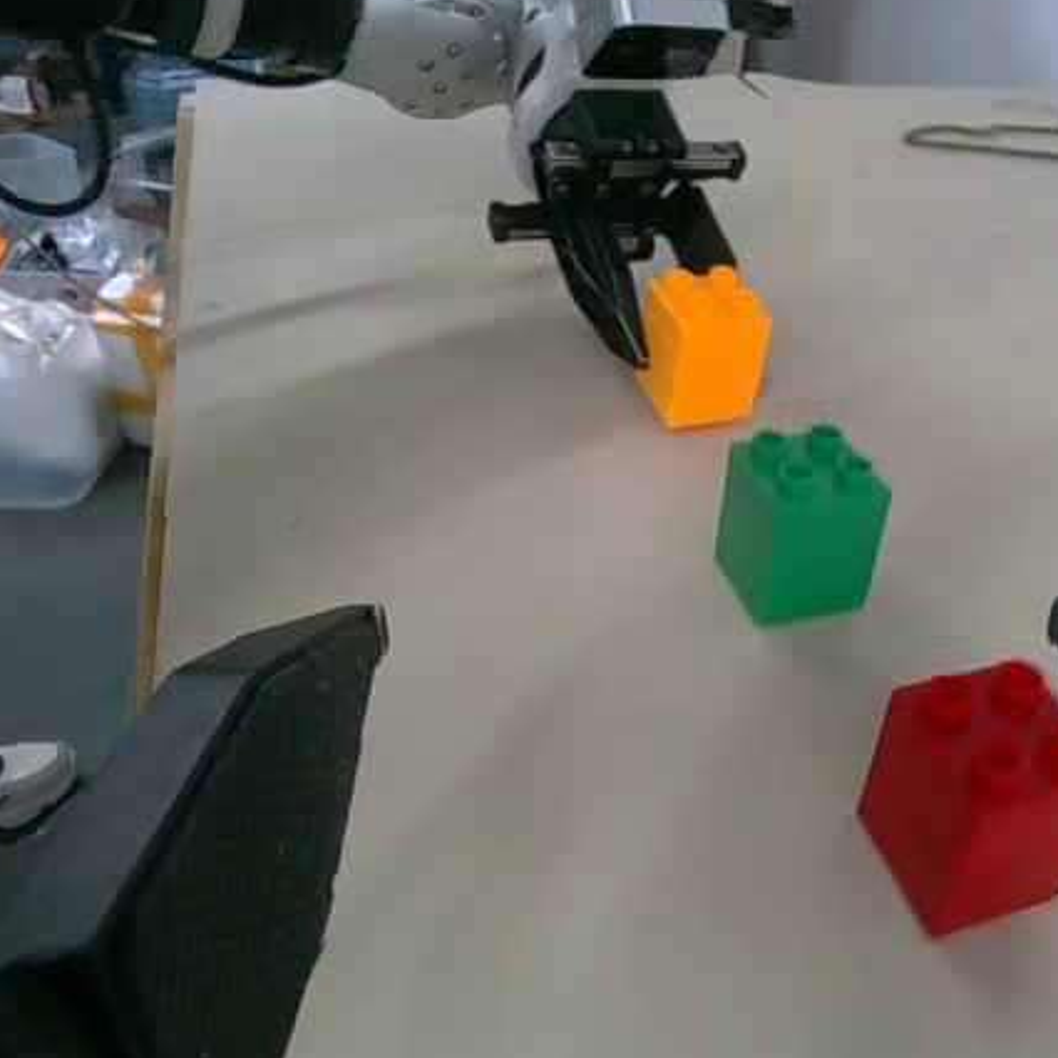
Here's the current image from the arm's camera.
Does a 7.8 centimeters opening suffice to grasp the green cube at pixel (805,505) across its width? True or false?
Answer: True
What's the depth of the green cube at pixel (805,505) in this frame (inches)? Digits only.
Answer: 9.5
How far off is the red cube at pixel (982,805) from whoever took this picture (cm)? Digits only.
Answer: 17.2
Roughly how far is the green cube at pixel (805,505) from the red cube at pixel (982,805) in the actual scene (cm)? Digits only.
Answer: 9.2
